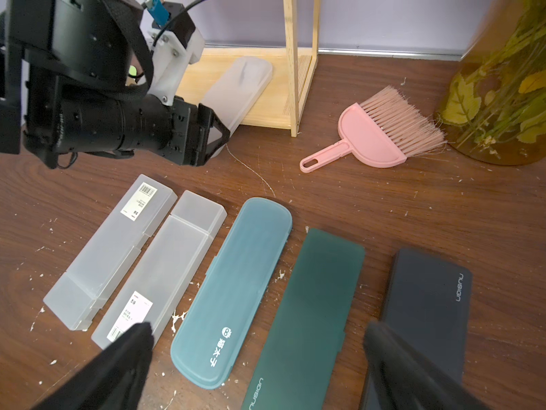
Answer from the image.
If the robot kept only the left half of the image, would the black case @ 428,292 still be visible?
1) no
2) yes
1
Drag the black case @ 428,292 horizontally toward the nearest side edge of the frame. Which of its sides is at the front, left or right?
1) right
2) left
1
